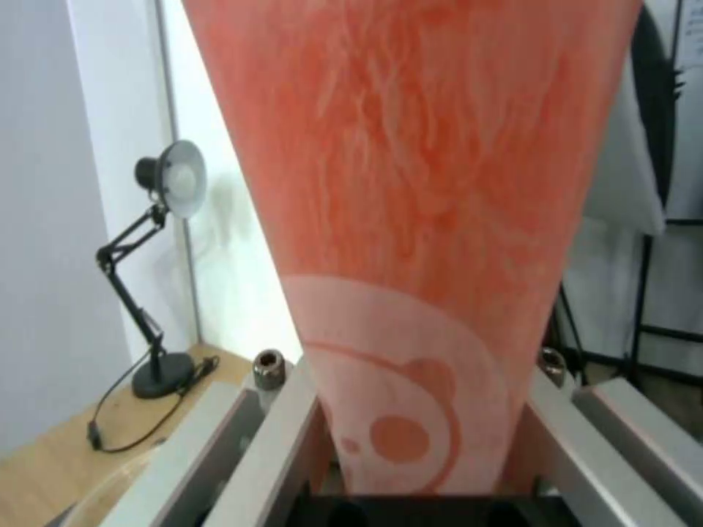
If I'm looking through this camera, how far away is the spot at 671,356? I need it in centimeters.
I'd say 212.1 cm.

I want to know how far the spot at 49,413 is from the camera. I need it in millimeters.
I'd say 1078 mm.

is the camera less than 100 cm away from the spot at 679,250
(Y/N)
N.

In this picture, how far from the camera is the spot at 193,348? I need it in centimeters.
103.3 cm or so.

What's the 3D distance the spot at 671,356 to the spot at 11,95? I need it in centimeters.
Around 318.1 cm.

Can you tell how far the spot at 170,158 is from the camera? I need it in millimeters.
Around 703 mm.

